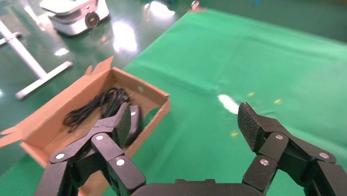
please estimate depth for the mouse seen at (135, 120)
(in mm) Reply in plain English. In this image, the depth of the mouse seen at (135, 120) is roughly 378 mm.
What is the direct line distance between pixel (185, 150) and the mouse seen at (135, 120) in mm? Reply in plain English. Measured point to point, pixel (185, 150) and the mouse seen at (135, 120) are 121 mm apart.
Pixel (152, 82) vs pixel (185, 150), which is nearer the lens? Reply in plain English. Between pixel (152, 82) and pixel (185, 150), the one more in the foreground is pixel (185, 150).
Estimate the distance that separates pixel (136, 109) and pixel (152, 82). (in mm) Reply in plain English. The distance separating pixel (136, 109) and pixel (152, 82) is roughly 109 mm.
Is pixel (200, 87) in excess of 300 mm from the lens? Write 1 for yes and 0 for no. 1
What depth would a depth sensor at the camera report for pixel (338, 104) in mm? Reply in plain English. The distance from the camera to pixel (338, 104) is 415 mm.
